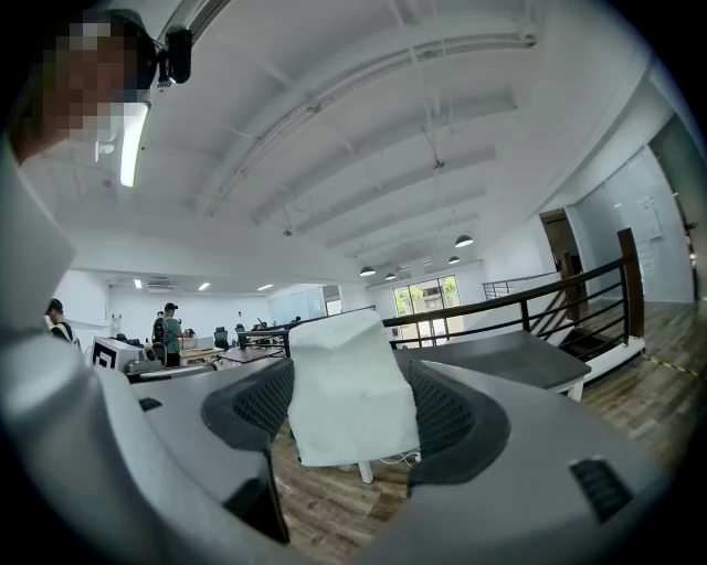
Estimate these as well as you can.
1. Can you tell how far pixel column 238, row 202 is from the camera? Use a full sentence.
In this image, the depth of pixel column 238, row 202 is roughly 3.00m.
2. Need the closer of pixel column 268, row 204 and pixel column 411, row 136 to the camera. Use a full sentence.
Checking pixel column 268, row 204 against pixel column 411, row 136, the one with less depth is pixel column 411, row 136.
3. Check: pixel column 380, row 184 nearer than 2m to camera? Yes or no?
No
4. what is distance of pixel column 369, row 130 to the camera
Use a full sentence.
In camera coordinates, pixel column 369, row 130 has a depth of 2.13m.
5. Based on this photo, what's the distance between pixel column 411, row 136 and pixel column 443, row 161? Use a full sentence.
In the real scene, pixel column 411, row 136 and pixel column 443, row 161 are separated by 0.69m, point to point.
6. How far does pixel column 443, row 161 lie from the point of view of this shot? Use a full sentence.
Pixel column 443, row 161 sits 1.97m from the camera.
